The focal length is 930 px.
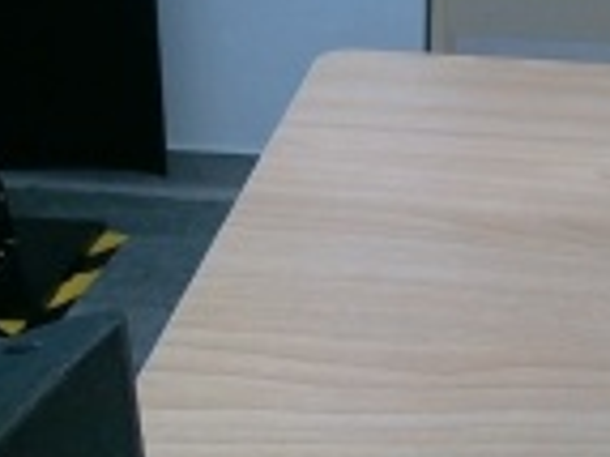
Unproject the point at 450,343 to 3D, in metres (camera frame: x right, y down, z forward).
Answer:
(0.049, 0.039, 0.306)

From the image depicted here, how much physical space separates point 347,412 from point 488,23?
4.677 feet

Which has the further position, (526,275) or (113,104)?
(113,104)

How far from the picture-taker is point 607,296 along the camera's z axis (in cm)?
32.9

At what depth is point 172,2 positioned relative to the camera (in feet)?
5.495

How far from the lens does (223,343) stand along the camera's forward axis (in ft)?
1.022

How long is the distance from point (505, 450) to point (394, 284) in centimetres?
10.1

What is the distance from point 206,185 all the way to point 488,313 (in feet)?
4.991

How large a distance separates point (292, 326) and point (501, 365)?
0.073 m

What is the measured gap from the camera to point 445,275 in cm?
34.9

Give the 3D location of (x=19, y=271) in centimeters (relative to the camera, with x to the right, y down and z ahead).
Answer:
(-43.6, 7.0, 155.2)

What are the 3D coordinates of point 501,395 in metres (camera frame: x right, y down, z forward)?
(0.061, 0.051, 0.278)

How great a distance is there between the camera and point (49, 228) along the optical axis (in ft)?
5.560

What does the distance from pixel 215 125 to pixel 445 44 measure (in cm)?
44.6

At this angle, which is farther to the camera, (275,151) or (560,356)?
(275,151)

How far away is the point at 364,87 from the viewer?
0.566 meters

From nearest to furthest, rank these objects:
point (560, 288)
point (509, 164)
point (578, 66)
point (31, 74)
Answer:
point (560, 288), point (509, 164), point (578, 66), point (31, 74)

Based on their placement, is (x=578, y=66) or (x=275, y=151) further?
(x=578, y=66)

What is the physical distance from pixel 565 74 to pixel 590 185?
7.38 inches

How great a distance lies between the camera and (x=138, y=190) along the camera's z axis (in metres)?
1.838

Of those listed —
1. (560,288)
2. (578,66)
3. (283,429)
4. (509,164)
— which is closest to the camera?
(283,429)

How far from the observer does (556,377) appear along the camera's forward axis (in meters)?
0.286

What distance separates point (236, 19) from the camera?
1.666 m
